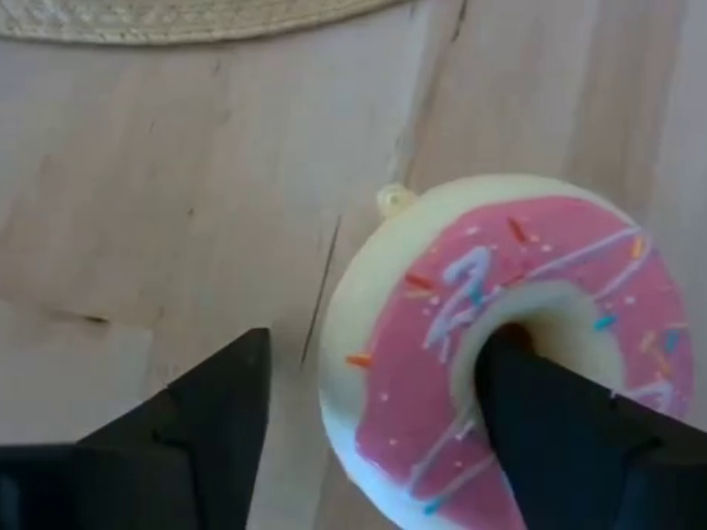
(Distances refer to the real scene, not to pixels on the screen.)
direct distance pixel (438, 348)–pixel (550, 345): 30 mm.
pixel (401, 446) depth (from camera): 92 mm.
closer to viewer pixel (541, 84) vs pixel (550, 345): Pixel (550, 345).
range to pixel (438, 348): 93 mm.
